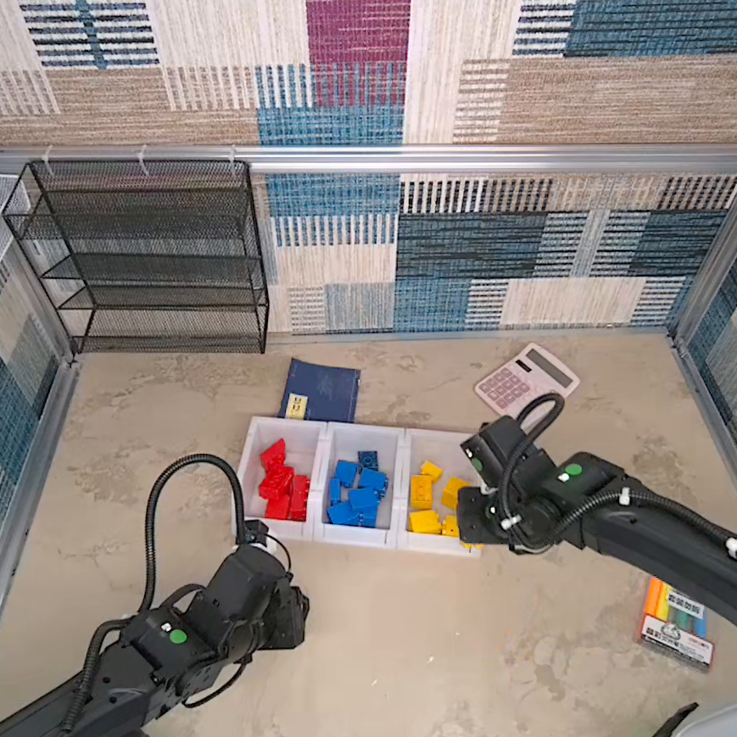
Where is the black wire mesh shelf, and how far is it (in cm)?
(131, 255), 111.8 cm
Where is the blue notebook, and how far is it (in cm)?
(311, 391), 113.7 cm
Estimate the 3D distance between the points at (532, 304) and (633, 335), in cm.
21.6
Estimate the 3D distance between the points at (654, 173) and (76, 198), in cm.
91.8
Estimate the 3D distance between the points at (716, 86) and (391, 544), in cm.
79.2
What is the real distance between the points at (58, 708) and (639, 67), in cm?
100.5
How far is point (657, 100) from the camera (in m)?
0.919
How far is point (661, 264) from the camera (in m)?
1.158
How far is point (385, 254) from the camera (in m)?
1.135
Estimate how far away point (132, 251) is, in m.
1.115
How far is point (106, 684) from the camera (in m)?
0.531
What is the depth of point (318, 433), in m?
0.991
